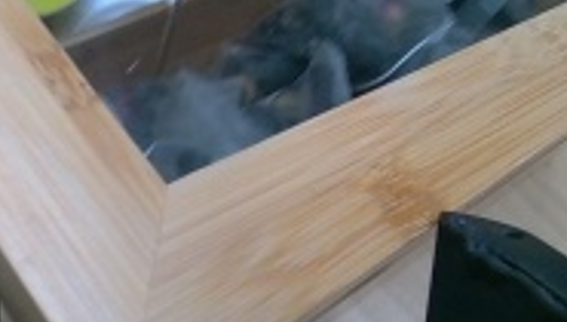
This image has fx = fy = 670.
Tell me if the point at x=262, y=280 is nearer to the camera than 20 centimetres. Yes
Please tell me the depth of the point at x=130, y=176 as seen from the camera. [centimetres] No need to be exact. Approx. 9 centimetres
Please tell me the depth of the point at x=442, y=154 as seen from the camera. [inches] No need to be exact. Approx. 5 inches
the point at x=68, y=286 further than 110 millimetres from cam No
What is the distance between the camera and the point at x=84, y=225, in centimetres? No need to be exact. Approx. 8 centimetres
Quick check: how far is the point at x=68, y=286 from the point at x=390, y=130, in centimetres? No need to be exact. Approx. 8 centimetres
